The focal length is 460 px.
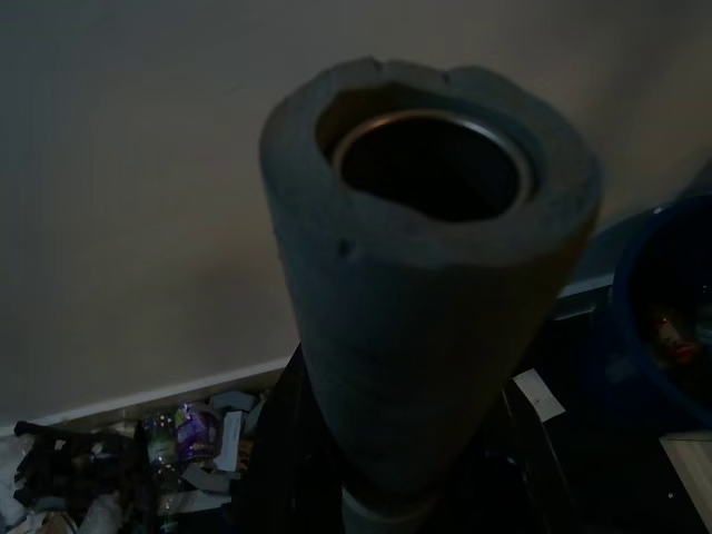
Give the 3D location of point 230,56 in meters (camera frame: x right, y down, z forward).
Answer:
(-0.082, -0.136, 0.289)

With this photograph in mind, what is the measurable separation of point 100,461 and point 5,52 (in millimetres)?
644

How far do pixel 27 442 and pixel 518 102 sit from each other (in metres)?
0.880

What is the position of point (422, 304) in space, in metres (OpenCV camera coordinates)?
(0.007, 0.004, 0.046)

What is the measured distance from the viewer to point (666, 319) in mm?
614

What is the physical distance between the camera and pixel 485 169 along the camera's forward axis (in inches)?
2.42

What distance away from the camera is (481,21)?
304 millimetres

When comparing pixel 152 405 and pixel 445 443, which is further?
pixel 152 405

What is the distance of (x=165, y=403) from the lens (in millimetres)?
724

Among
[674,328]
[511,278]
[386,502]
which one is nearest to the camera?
[511,278]

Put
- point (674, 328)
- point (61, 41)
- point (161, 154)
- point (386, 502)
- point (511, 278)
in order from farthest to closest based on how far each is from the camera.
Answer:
1. point (674, 328)
2. point (161, 154)
3. point (61, 41)
4. point (386, 502)
5. point (511, 278)

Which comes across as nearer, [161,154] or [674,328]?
[161,154]

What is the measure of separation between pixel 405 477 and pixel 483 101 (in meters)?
0.055

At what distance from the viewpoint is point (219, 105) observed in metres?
0.316

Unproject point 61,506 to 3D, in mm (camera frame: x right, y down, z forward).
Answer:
(-444, 360, 670)

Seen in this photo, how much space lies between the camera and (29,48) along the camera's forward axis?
26.2 centimetres

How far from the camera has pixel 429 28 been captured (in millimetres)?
301

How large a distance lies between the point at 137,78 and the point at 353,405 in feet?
1.004

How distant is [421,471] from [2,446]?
88.6cm

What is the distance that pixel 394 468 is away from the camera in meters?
0.065

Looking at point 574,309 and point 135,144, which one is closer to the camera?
point 135,144

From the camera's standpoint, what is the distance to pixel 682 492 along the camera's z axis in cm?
61.5

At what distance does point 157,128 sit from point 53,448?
627 millimetres
